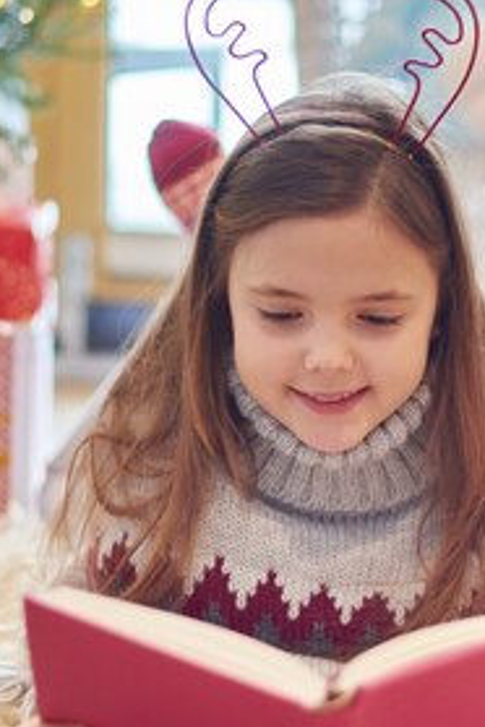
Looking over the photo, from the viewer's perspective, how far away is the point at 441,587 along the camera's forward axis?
4.25 feet

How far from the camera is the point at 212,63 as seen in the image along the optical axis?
10.3 feet

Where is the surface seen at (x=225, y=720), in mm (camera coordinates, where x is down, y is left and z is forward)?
(180, 8, 1041)

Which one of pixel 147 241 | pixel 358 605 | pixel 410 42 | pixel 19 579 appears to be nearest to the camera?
pixel 358 605

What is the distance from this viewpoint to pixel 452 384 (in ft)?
4.30

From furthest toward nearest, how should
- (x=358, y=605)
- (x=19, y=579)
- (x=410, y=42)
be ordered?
(x=410, y=42)
(x=19, y=579)
(x=358, y=605)

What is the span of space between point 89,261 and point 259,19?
49 centimetres

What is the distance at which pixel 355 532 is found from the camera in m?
1.33

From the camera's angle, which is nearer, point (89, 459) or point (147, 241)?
point (89, 459)

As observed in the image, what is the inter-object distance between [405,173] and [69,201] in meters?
1.99

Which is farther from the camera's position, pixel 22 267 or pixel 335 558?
pixel 22 267

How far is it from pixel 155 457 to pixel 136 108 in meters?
1.93

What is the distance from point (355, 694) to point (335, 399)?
28 centimetres

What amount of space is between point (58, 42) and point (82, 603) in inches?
48.8

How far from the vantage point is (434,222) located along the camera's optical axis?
1271mm

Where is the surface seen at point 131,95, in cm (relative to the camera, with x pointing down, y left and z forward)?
(-42, 17, 322)

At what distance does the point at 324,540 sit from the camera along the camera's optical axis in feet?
4.36

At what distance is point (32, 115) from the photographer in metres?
3.19

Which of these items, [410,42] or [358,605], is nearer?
[358,605]

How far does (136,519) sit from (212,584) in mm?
65

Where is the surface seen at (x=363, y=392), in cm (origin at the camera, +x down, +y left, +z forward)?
(2, -7, 125)

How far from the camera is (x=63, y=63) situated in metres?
3.15

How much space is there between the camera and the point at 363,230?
48.3 inches
